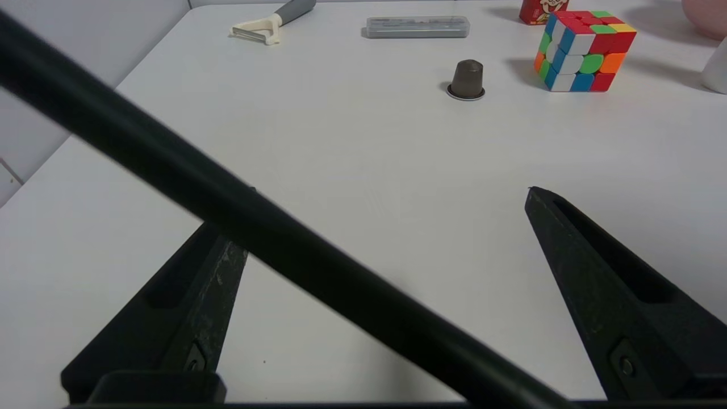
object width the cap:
1.1 inches
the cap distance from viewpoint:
13.2 inches
